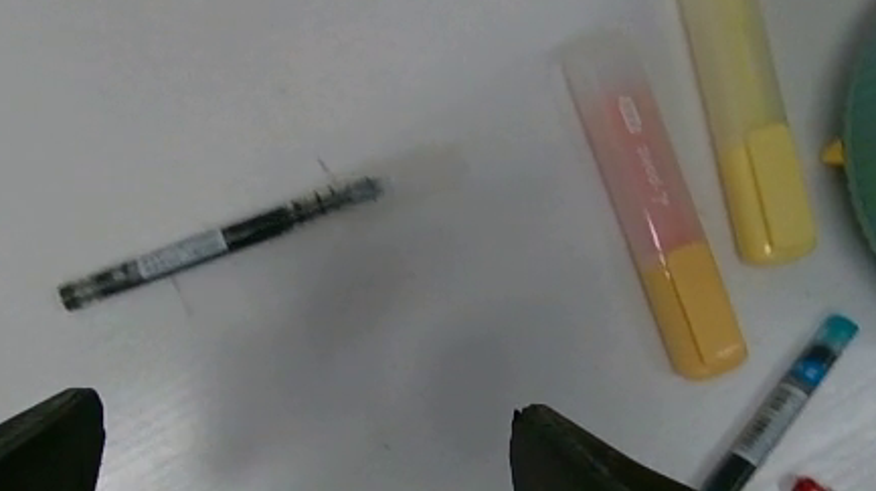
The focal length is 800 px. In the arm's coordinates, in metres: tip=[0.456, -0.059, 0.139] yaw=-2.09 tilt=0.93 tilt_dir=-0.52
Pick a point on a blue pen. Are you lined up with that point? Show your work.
Blue pen: pixel (779, 405)
Spot straight below the gripper: (316, 394)
Gap right in the picture ≈ 0.157 m
Gap up in the picture ≈ -0.002 m
Picture right, in the arm's axes = (cos(yaw), sin(yaw)) = (cos(-2.09), sin(-2.09)) = (-0.496, -0.868)
Picture up, in the arm's axes = (-sin(yaw), cos(yaw)) = (0.868, -0.496)
Move = gap right × picture right + gap up × picture up = 0.157 × (-0.496, -0.868) + (-0.002) × (0.868, -0.496) = (-0.080, -0.135) m
Target = tip + move = (0.456, -0.059) + (-0.080, -0.135) = (0.376, -0.194) m
Length of the move = √((-0.080)² + (-0.135)²) = 0.157 m
Lined up (within 0.02 m)? 0.157 ≥ 0.02, so no
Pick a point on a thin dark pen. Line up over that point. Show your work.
Thin dark pen: pixel (223, 239)
Spot straight below the gripper: (316, 394)
Gap right in the picture ≈ -0.032 m
Gap up in the picture ≈ 0.051 m
Picture right, in the arm's axes = (cos(yaw), sin(yaw)) = (cos(-2.09), sin(-2.09)) = (-0.496, -0.868)
Picture up, in the arm's axes = (-sin(yaw), cos(yaw)) = (0.868, -0.496)
Move = gap right × picture right + gap up × picture up = -0.032 × (-0.496, -0.868) + 0.051 × (0.868, -0.496) = (0.060, 0.002) m
Target = tip + move = (0.456, -0.059) + (0.060, 0.002) = (0.516, -0.057) m
Length of the move = √(0.060² + 0.002²) = 0.060 m
Lined up before the move (within 0.02 m)? 0.060 ≥ 0.02, so no
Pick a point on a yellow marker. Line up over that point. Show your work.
Yellow marker: pixel (745, 132)
Spot straight below the gripper: (316, 394)
Gap right in the picture ≈ 0.142 m
Gap up in the picture ≈ 0.088 m
Picture right, in the arm's axes = (cos(yaw), sin(yaw)) = (cos(-2.09), sin(-2.09)) = (-0.496, -0.868)
Picture up, in the arm's axes = (-sin(yaw), cos(yaw)) = (0.868, -0.496)
Move = gap right × picture right + gap up × picture up = 0.142 × (-0.496, -0.868) + 0.088 × (0.868, -0.496) = (0.006, -0.167) m
Target = tip + move = (0.456, -0.059) + (0.006, -0.167) = (0.462, -0.226) m
Length of the move = √(0.006² + (-0.167)²) = 0.167 m
Lined up before the move (within 0.02 m)? 0.167 ≥ 0.02, so no
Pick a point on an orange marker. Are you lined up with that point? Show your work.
Orange marker: pixel (656, 233)
Spot straight below the gripper: (316, 394)
Gap right in the picture ≈ 0.112 m
Gap up in the picture ≈ 0.055 m
Picture right, in the arm's axes = (cos(yaw), sin(yaw)) = (cos(-2.09), sin(-2.09)) = (-0.496, -0.868)
Picture up, in the arm's axes = (-sin(yaw), cos(yaw)) = (0.868, -0.496)
Move = gap right × picture right + gap up × picture up = 0.112 × (-0.496, -0.868) + 0.055 × (0.868, -0.496) = (-0.008, -0.124) m
Target = tip + move = (0.456, -0.059) + (-0.008, -0.124) = (0.448, -0.183) m
Length of the move = √((-0.008)² + (-0.124)²) = 0.124 m
Lined up (within 0.02 m)? 0.124 ≥ 0.02, so no
